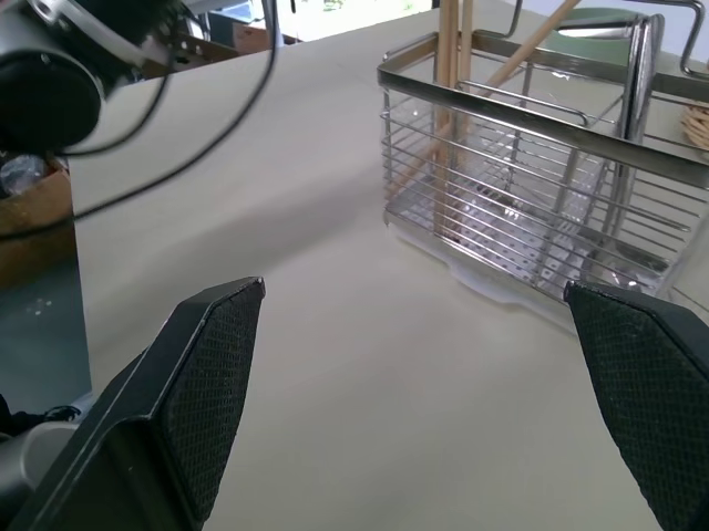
### What is the true 3D distance from the chopsticks near (447, 55) to pixel (582, 157)?
122 mm

### Quick check: how far is pixel (655, 510) from pixel (417, 63)?
287 mm

### Depth reading at the chopsticks near (447, 55)?
301 mm

### Need depth of pixel (417, 63) from the camera.
296 mm

